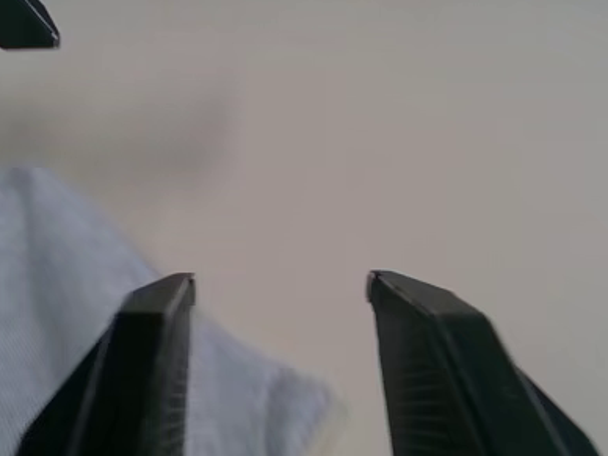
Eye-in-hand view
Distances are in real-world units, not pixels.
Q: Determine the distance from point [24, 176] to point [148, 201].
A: 6.7 centimetres
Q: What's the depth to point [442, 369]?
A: 7.0 centimetres
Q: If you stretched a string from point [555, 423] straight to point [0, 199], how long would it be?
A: 26.2 centimetres
